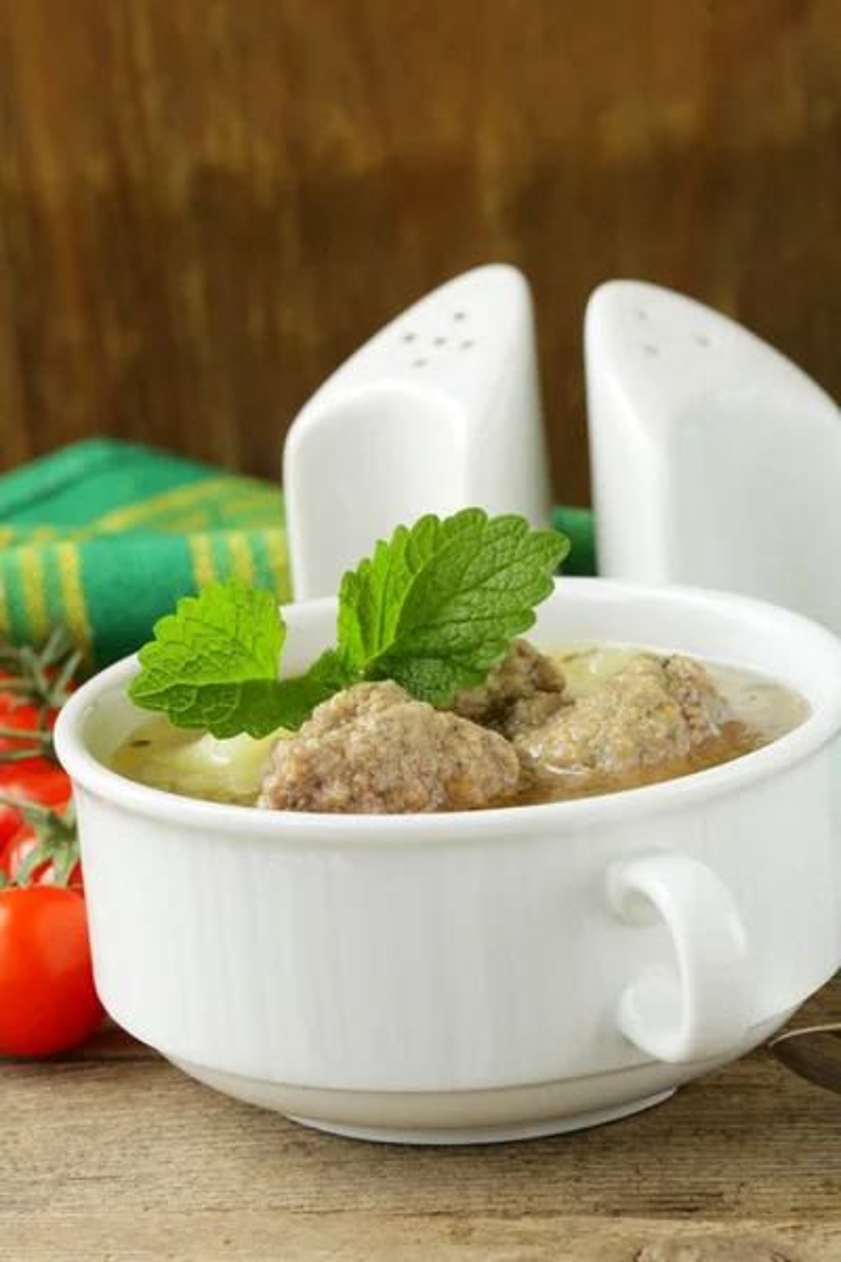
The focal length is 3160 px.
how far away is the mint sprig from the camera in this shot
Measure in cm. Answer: approx. 47.4 centimeters
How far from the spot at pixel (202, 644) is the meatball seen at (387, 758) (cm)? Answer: approx. 4.5 centimeters
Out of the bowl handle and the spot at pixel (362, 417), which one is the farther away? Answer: the spot at pixel (362, 417)
